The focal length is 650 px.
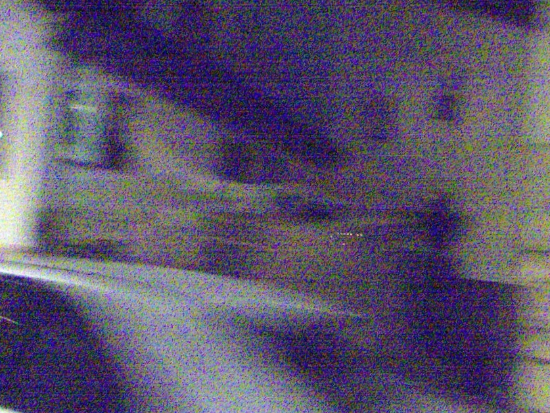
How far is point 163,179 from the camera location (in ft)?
33.0

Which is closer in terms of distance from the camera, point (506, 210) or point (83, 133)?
point (83, 133)

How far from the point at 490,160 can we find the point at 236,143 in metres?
8.61

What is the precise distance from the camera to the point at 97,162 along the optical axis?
8792 millimetres

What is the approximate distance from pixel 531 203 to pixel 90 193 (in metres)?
13.4

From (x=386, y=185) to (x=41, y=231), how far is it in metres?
10.0

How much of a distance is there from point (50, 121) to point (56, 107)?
0.64 ft

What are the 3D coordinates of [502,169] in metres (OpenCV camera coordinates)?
(5.99, -0.90, 17.80)

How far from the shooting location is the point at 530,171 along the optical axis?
18.2 metres

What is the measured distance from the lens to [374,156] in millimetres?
15965

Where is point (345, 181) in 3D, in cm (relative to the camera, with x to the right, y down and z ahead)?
(164, -53, 1564)

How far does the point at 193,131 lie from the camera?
10737mm

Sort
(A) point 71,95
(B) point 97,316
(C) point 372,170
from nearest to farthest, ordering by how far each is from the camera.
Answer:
(B) point 97,316, (A) point 71,95, (C) point 372,170

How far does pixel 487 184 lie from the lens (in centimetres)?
1752

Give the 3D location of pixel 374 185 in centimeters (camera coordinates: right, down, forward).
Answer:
(236, -46, 1597)

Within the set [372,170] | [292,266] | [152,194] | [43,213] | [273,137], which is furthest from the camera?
[372,170]

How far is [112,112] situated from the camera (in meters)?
7.68

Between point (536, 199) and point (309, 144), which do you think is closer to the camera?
point (309, 144)

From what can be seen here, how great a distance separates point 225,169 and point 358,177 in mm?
5037

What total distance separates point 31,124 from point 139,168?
77.1 inches

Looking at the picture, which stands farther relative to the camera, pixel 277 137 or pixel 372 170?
pixel 372 170

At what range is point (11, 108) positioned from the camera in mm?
8102

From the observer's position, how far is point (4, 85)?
323 inches
